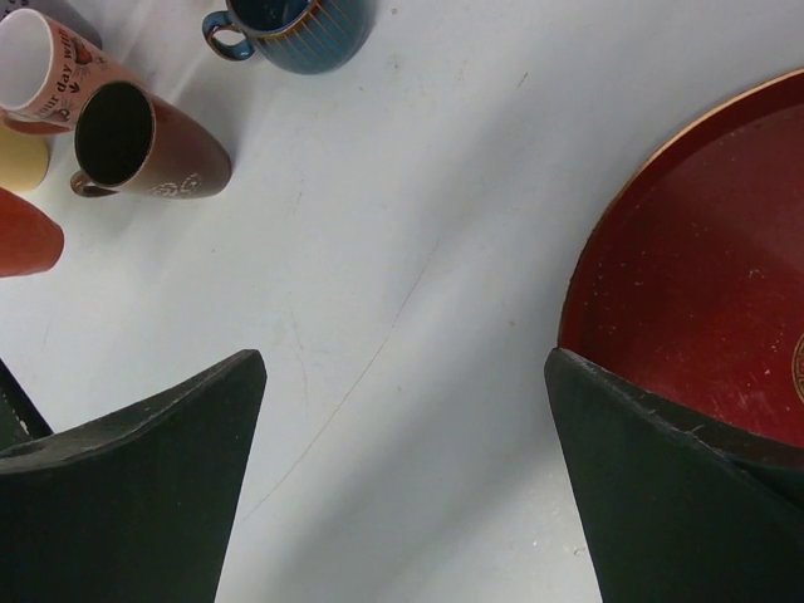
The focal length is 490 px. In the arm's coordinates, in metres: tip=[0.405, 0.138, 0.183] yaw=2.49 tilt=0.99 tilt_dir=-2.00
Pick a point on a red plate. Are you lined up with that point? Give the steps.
Red plate: at (716, 264)
Where the gripper would land if lowered straight down: (490, 347)
Gap right in the picture ≈ 0.124 m
Gap up in the picture ≈ 0.045 m
Picture right, in the arm's axes = (cos(yaw), sin(yaw)) = (cos(2.49), sin(2.49)) = (-0.795, 0.606)
Picture up, in the arm's axes = (-sin(yaw), cos(yaw)) = (-0.606, -0.795)
Move = gap right × picture right + gap up × picture up = 0.124 × (-0.795, 0.606) + 0.045 × (-0.606, -0.795) = (-0.126, 0.039) m
Target = tip + move = (0.405, 0.138) + (-0.126, 0.039) = (0.279, 0.177) m
Length of the move = √((-0.126)² + 0.039²) = 0.132 m
Lined up (within 0.02 m)? 0.132 ≥ 0.02, so no
